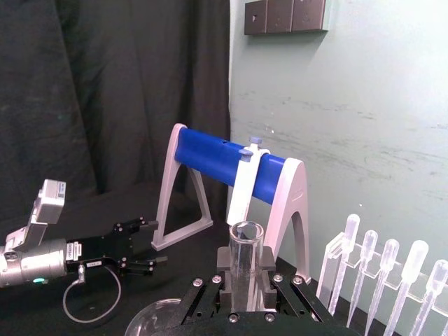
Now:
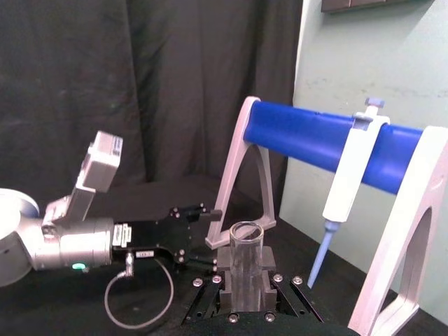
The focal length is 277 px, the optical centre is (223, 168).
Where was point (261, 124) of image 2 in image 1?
[186, 147]
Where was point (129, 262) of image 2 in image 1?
[81, 272]
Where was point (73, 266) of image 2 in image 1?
[34, 281]
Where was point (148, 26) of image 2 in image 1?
[87, 54]
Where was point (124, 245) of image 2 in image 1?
[76, 259]
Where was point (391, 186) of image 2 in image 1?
[270, 199]
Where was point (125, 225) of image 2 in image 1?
[76, 242]
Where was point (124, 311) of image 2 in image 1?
[81, 310]
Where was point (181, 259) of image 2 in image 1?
[123, 264]
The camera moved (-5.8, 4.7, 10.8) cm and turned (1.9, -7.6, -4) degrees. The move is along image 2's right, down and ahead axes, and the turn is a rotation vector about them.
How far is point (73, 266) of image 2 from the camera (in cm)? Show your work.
Match in image 1: (34, 281)
Lens distortion: small
Corrected for the turn = (34, 281) rotated by (-1.9, 7.6, 4) degrees = (75, 271)
Parallax in y = 271 - 266 = 5 px, too small to triangulate
Depth ≈ 32.3 cm
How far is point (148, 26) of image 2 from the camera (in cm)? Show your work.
Match in image 1: (87, 54)
Lens distortion: small
Corrected for the turn = (87, 54) rotated by (-1.9, 7.6, 4) degrees = (139, 63)
Parallax in y = 63 - 26 = 37 px
Pixels from centre = 63 - 168 = -105 px
Depth = (focal length · move down - pixels from centre · move ahead) / parallax = (277 · 4.7 - (-105) · 10.8) / 37 = (1301.9 - (-1134)) / 37 = 2435.9 / 37 = 65.8 cm
